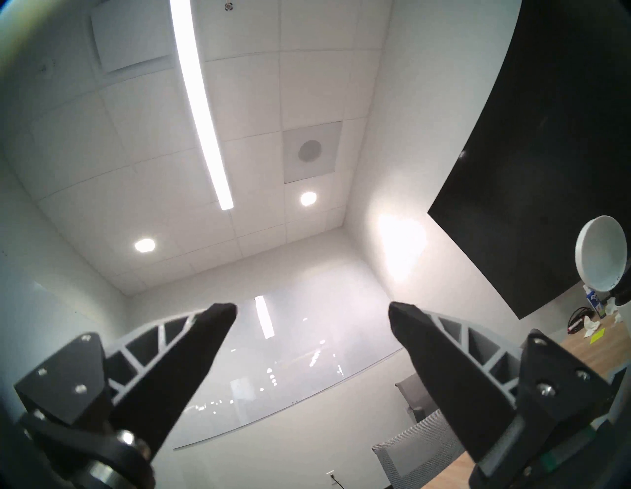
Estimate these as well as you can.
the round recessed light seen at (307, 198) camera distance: 2.834 m
